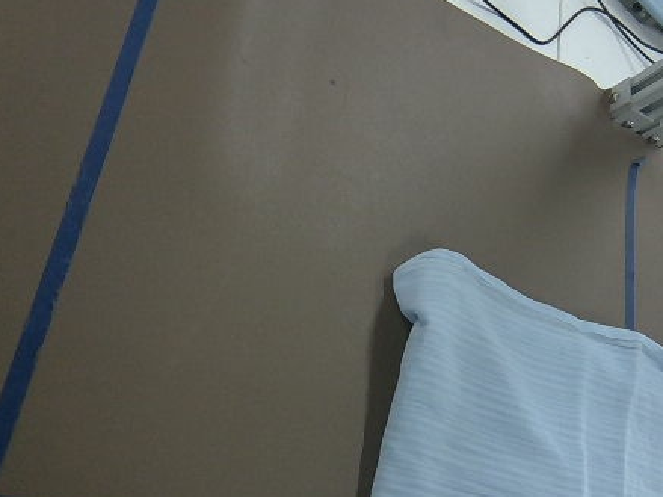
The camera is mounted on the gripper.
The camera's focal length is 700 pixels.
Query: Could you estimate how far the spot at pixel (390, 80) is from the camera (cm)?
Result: It's about 48.4 cm away.
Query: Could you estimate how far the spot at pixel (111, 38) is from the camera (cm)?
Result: It's about 39.8 cm away.
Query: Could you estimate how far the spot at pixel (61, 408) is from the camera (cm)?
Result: It's about 32.8 cm away.
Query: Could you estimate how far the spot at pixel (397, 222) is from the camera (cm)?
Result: It's about 45.1 cm away.
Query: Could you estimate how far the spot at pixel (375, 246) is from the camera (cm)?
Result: It's about 43.7 cm away.
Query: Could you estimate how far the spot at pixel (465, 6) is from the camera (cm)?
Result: It's about 69.7 cm away.
